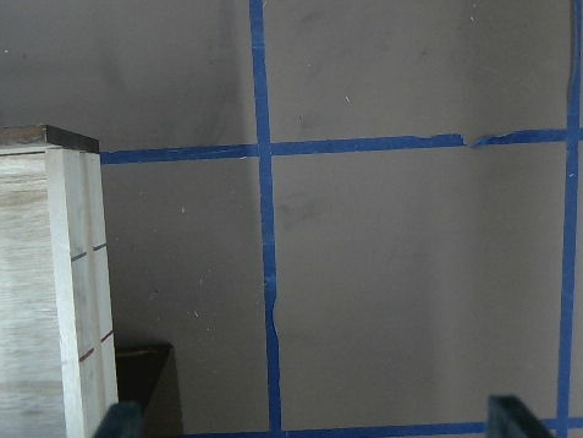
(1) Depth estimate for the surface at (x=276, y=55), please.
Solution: Around 42.5 centimetres.
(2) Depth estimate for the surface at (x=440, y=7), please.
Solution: Around 42.3 centimetres.
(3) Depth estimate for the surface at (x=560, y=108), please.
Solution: Around 44.0 centimetres.
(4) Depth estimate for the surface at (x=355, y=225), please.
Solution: Around 44.9 centimetres.
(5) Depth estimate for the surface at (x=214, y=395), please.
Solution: Around 46.8 centimetres.
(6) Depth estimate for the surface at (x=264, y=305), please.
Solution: Around 45.7 centimetres.
